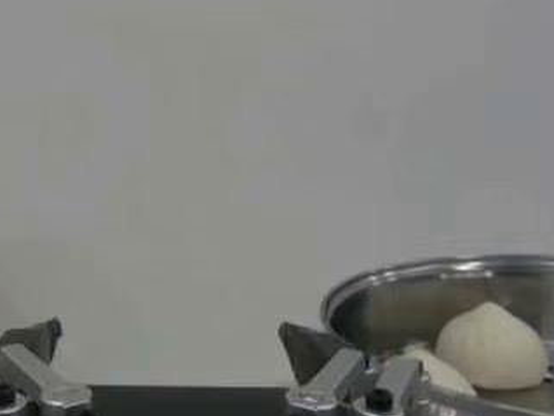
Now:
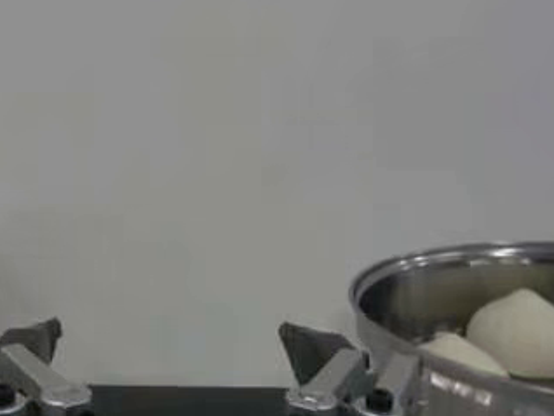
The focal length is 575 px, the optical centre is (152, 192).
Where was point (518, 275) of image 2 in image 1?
[482, 288]
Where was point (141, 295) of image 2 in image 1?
[121, 311]
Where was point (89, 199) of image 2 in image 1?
[68, 217]
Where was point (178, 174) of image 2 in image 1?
[156, 192]
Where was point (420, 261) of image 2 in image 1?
[390, 277]
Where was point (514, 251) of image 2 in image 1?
[479, 264]
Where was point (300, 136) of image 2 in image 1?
[274, 153]
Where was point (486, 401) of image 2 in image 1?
out of view
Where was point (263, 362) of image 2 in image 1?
[243, 376]
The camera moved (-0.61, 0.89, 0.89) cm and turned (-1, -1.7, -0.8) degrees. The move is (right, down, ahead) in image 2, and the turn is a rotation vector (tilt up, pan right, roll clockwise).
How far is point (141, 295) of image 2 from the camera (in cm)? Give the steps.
Same point in image 1: (121, 311)
Lens distortion: small
With the camera's turn undone = (121, 311) rotated by (1, 1.7, 0.8) degrees = (137, 300)
Parallax in y = 300 - 295 = 5 px, too small to triangulate
Depth ≈ 75.1 cm
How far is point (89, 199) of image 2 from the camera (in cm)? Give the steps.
Same point in image 1: (68, 217)
Lens distortion: small
With the camera's turn undone = (68, 217) rotated by (1, 1.7, 0.8) degrees = (85, 206)
Parallax in y = 206 - 199 = 7 px, too small to triangulate
Depth ≈ 75.0 cm
